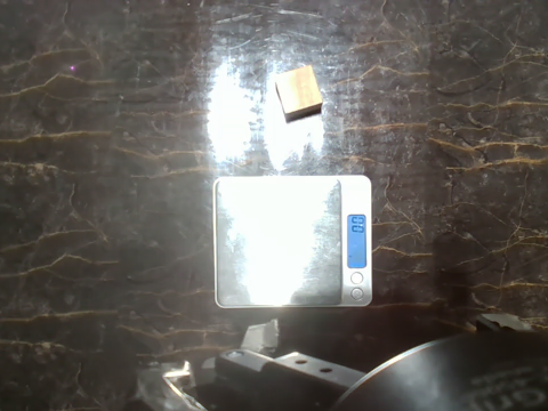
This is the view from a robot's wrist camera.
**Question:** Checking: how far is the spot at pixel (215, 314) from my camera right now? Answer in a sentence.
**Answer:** It's about 42.5 cm away.

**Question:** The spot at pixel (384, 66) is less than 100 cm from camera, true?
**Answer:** Yep.

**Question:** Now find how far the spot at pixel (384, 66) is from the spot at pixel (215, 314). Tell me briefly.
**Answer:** Looks like 24.4 cm.

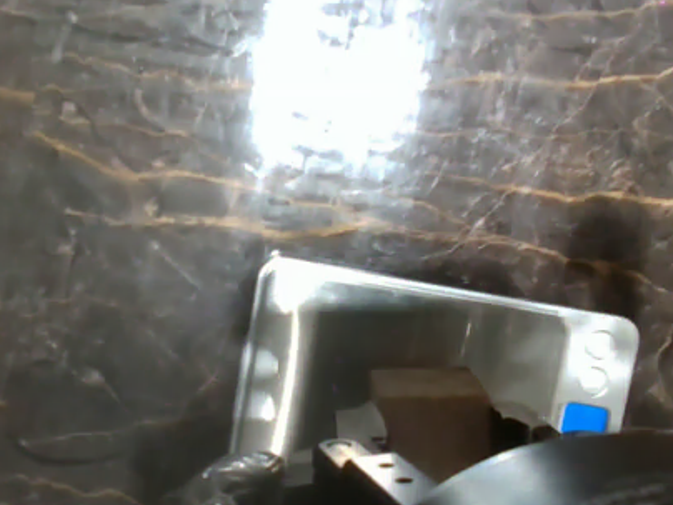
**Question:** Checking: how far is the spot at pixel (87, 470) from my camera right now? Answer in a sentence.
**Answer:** It's about 26.1 cm away.

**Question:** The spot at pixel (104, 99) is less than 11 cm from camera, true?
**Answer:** Nope.

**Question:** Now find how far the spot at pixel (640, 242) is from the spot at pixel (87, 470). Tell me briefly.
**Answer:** Looks like 20.6 cm.

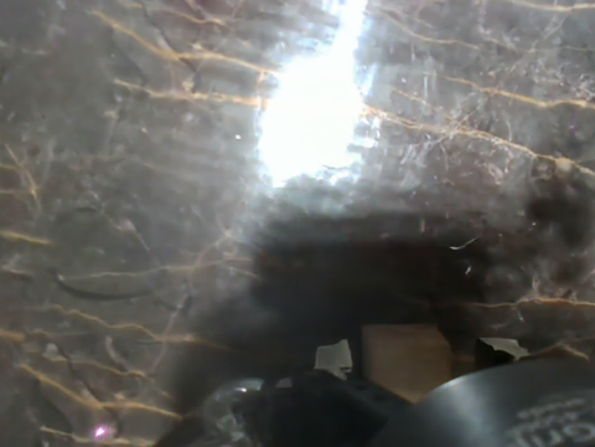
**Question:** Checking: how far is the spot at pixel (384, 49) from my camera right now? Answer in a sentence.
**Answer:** It's about 22.5 cm away.

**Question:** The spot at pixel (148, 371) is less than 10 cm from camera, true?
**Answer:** Nope.

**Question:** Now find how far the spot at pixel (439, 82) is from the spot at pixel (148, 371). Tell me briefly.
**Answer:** Looks like 16.8 cm.

